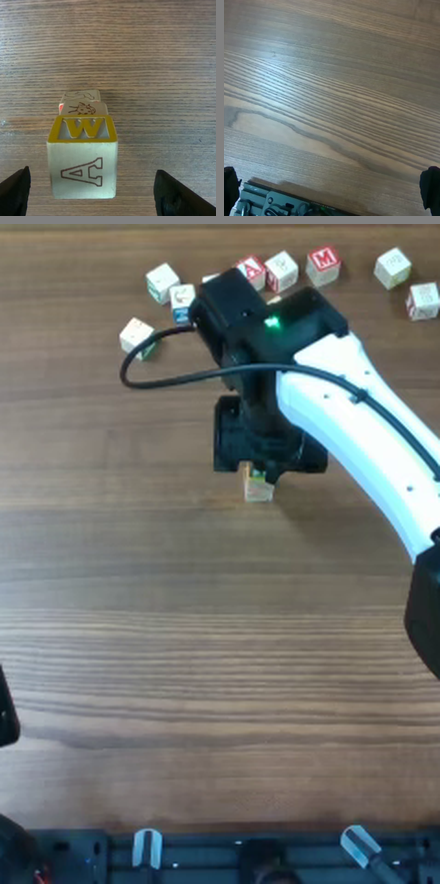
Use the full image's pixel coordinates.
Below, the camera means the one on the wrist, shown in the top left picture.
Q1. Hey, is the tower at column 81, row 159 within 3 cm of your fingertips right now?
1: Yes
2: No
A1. 1

